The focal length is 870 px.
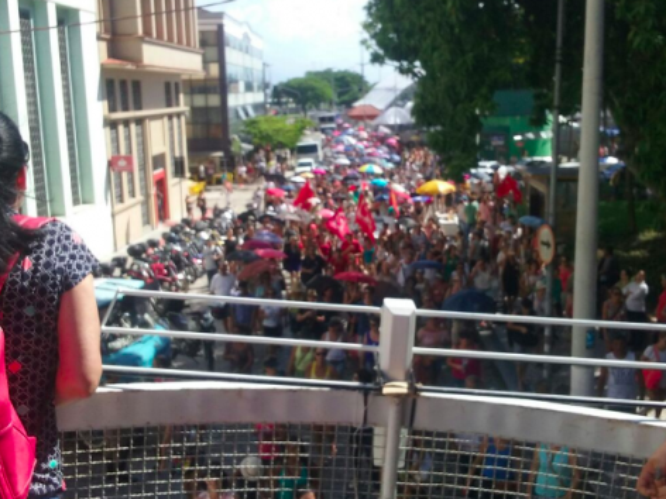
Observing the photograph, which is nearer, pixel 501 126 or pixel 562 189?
pixel 562 189

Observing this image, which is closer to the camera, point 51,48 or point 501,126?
point 51,48

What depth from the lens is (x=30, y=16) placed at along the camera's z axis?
20.7 meters

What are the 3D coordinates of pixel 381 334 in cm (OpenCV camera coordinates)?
(19, 34, 347)

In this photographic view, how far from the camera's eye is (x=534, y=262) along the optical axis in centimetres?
1540

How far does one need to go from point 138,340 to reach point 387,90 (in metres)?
37.4

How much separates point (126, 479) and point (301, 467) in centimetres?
74

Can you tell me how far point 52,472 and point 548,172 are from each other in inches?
798

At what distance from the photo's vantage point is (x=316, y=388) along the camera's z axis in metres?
3.53

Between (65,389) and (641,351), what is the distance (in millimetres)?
9668

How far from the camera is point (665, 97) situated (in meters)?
11.1

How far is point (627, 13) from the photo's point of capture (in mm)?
10904

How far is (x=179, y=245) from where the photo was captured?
2203 cm

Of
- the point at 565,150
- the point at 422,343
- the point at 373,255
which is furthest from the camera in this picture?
the point at 565,150

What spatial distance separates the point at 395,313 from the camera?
335cm

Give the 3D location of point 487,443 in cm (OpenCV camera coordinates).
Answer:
(64, 81, 364)

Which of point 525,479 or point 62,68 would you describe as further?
point 62,68

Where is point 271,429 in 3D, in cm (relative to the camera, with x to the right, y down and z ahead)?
(-26, 76, 371)

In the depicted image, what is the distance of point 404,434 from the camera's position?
3518mm

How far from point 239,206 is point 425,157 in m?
10.5

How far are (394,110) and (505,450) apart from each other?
125ft

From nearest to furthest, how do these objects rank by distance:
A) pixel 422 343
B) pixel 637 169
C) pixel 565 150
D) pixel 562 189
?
pixel 422 343 → pixel 637 169 → pixel 562 189 → pixel 565 150

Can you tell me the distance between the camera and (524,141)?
41.8 metres
